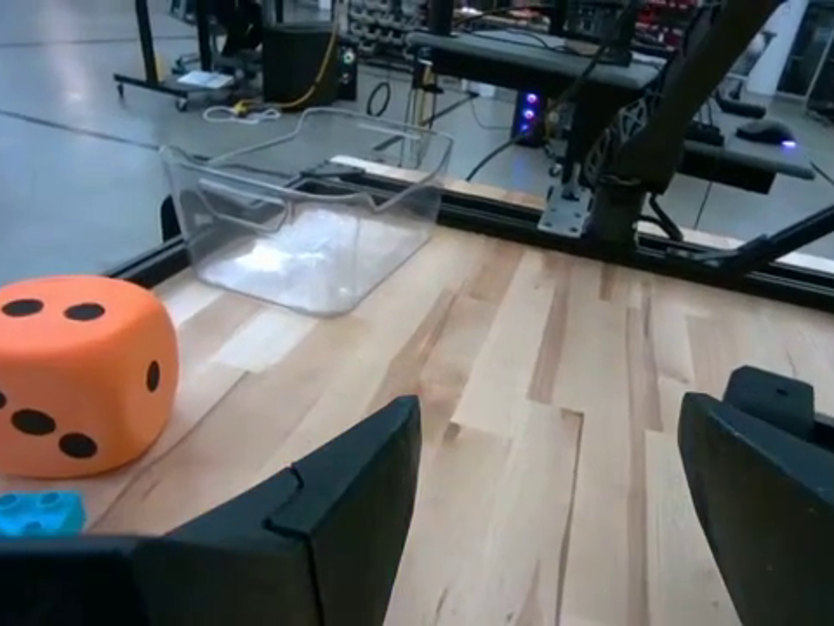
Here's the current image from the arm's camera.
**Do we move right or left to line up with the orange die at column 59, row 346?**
left

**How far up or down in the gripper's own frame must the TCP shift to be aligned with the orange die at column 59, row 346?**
4.6cm down

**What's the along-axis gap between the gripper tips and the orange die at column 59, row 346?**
about 14.2cm

